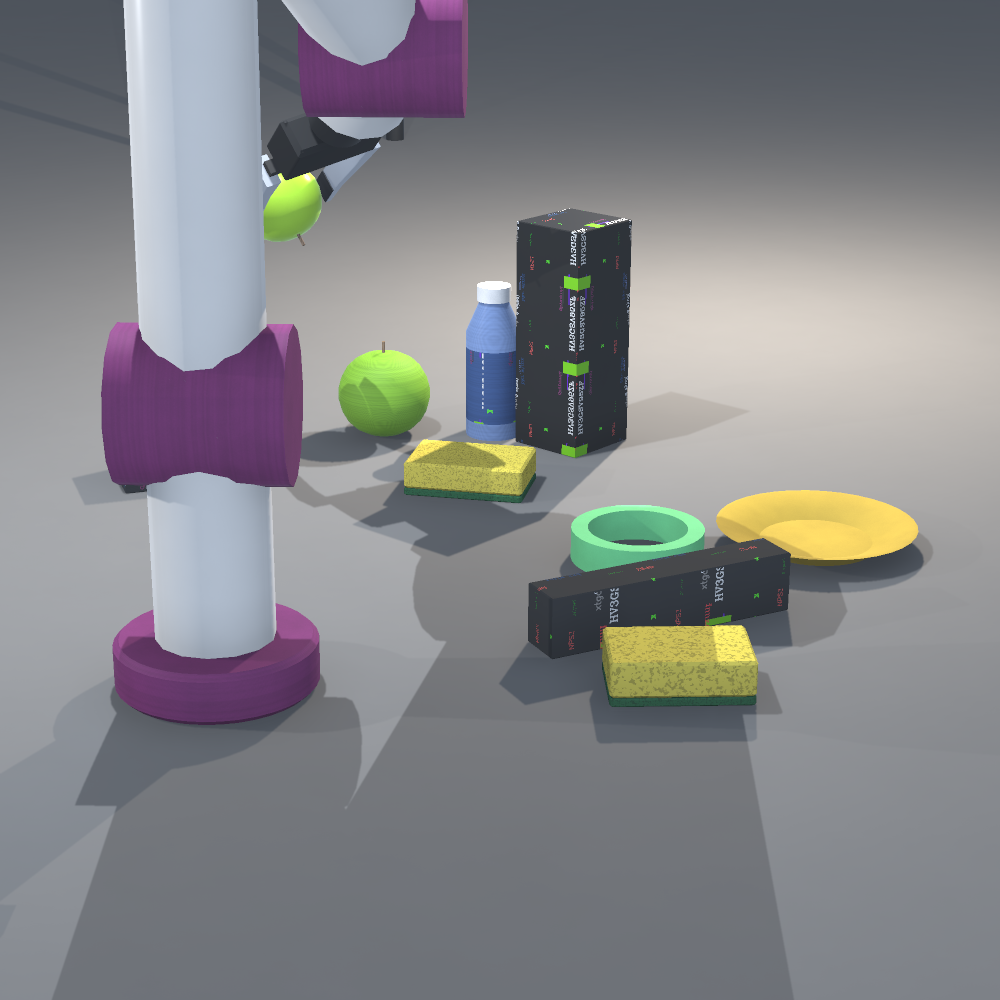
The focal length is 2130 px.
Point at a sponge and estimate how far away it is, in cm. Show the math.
Position in the image: (470, 471)
Opposite edges: (404, 466), (535, 475)
Span in the image = √((535 − 404)² + (475 − 466)²) = 131 px
Actual span ≈ 10.9 cm
Distance from the camera = focal length × actual span ÷ span in the image = 2130 × 10.9 ÷ 131 = 177.2 cm
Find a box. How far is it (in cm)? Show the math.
Position in the image: (572, 331)
Opposite edges: (570, 456), (574, 209)
Span in the image = √((574 − 570)² + (456 − 209)²) = 247 px
Actual span ≈ 21.3 cm
Distance from the camera = focal length × actual span ÷ span in the image = 2130 × 21.3 ÷ 247 = 183.7 cm
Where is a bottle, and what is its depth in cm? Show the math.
Position in the image: (491, 365)
Opposite edges: (466, 361), (515, 361)
Span in the image = 515 − 466 = 49 px
Actual span ≈ 4.3 cm
Distance from the camera = focal length × actual span ÷ span in the image = 2130 × 4.3 ÷ 49 = 186.9 cm
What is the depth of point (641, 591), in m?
1.461
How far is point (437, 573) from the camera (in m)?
1.592
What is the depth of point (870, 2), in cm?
497.2
